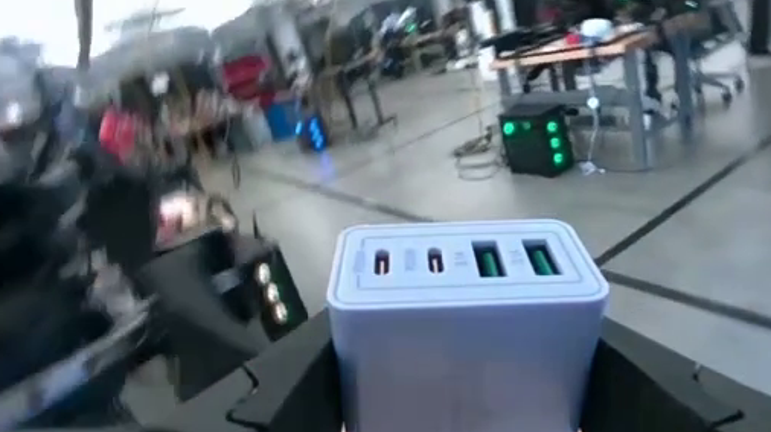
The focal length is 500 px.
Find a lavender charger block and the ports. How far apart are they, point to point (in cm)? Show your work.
Lavender charger block: at (467, 358), depth ≈ 8.1 cm
Ports: at (489, 260), depth ≈ 8.7 cm
Gap across the image ≈ 1.6 cm
Depth gap = 8.7 − 8.1 = 0.6 cm
Total distance = √(gap across the image² + depth gap²) = √(1.6² + 0.6²) = 1.7 cm
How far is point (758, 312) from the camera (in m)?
1.858
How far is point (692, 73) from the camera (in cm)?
335.7
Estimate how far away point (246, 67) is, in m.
5.471
